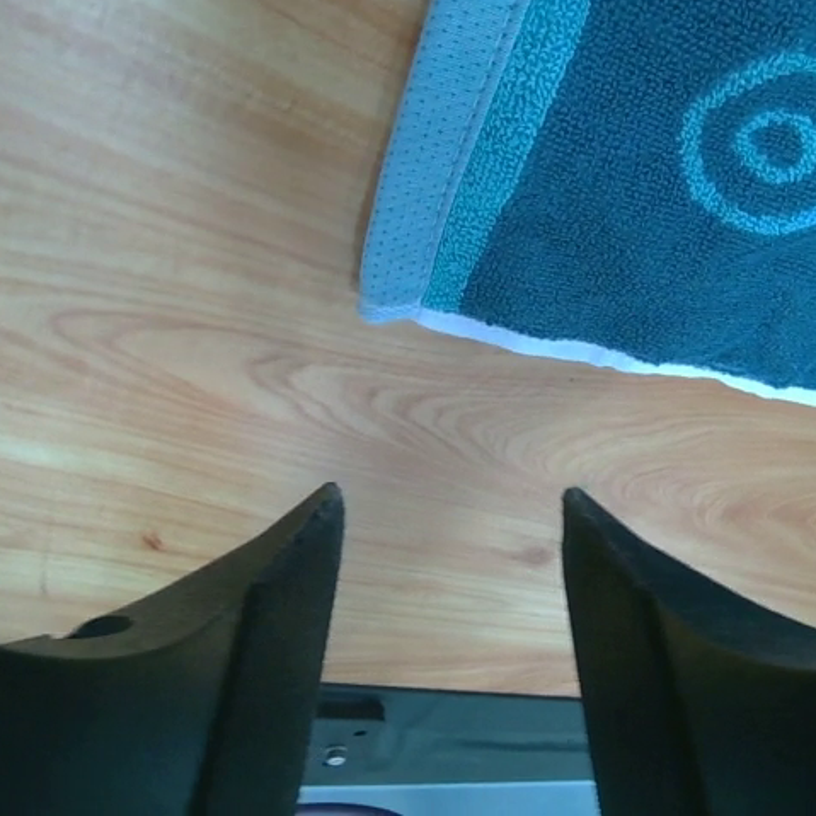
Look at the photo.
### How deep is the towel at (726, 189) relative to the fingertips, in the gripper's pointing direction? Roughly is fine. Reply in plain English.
The towel is 5 cm ahead.

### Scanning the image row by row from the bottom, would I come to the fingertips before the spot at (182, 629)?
No.

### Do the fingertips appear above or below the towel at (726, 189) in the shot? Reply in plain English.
The fingertips appear below the towel at (726, 189) in the shot.

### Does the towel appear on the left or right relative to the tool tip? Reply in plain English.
I'd say right.

